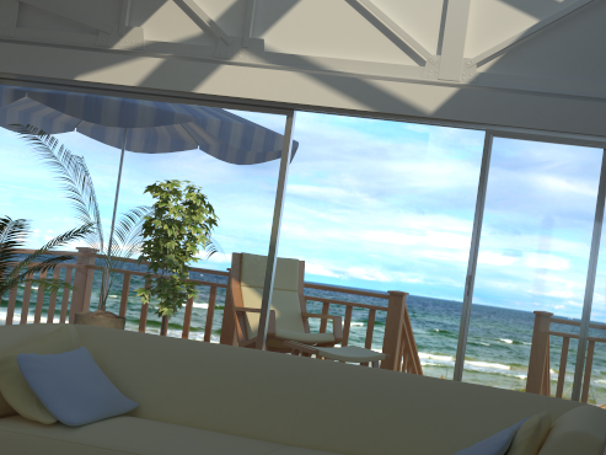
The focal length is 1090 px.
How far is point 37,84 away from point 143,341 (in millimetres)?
3482

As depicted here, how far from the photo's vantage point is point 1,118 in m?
7.79

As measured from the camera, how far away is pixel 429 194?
1339cm

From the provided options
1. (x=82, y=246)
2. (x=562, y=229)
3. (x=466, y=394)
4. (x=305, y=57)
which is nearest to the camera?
(x=466, y=394)

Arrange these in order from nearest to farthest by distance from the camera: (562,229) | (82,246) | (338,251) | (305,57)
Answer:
(562,229)
(305,57)
(82,246)
(338,251)

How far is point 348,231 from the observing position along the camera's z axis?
44.2 feet

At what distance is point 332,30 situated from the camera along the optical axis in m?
7.07

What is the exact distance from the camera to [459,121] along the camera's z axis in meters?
6.72

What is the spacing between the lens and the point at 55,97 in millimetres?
7672

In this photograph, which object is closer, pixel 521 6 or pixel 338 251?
pixel 521 6

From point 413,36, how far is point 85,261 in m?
2.67

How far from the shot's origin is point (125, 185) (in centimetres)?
748

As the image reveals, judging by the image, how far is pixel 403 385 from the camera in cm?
437

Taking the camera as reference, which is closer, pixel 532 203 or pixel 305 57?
pixel 532 203

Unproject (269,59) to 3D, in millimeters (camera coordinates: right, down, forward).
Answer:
(-209, -1086, 7138)

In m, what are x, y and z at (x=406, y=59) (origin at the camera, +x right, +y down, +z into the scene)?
(0.66, -1.07, 6.91)

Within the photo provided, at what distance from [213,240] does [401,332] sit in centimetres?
229

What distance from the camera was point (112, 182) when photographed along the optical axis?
24.6ft

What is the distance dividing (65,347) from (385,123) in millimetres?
9348

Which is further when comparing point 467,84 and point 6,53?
point 6,53

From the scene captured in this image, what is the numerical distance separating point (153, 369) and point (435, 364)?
905 cm

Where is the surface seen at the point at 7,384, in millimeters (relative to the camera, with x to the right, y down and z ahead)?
(-1073, 575, 4129)

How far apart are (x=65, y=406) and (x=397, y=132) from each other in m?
9.77
